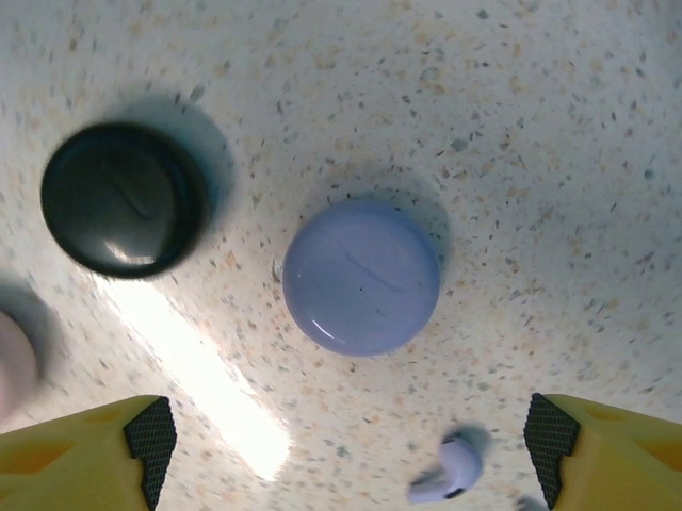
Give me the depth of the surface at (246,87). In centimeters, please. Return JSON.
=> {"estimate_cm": 13.2}
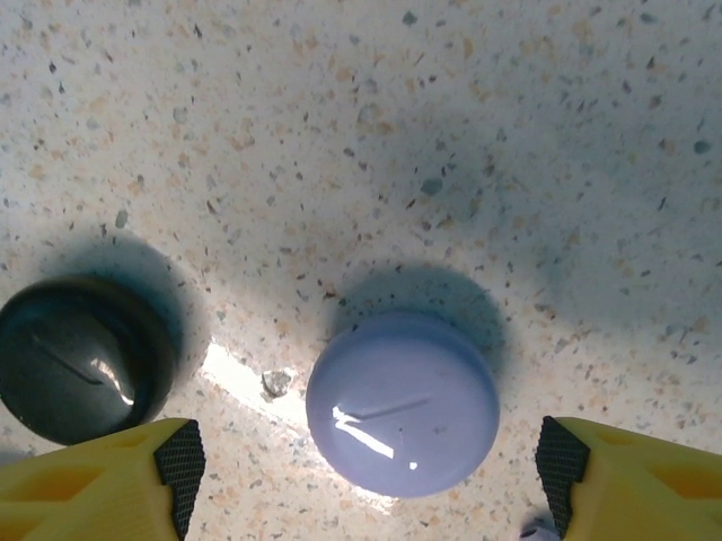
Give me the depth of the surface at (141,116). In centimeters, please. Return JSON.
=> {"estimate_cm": 11.5}
